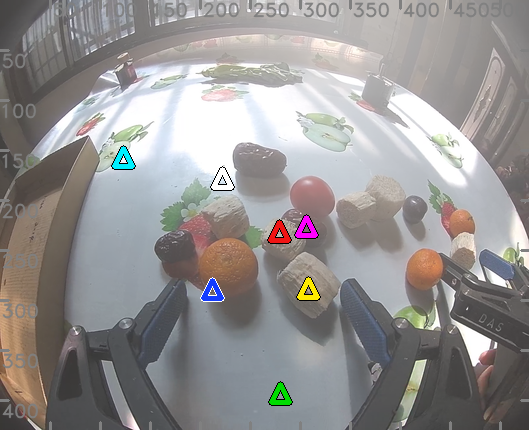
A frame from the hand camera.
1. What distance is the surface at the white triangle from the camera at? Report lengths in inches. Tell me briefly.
About 6.5 inches.
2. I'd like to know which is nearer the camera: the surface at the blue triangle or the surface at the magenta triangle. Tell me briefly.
The surface at the blue triangle is nearer the lens.
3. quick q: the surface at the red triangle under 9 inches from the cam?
Yes
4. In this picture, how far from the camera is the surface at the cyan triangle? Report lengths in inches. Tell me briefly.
It's 7.2 inches away.
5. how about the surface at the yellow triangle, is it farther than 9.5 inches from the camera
No
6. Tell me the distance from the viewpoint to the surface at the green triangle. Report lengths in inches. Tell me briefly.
Its depth is about 3.3 inches.
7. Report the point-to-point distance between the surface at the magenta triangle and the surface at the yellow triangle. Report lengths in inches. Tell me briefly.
It comes to 1.6 inches.
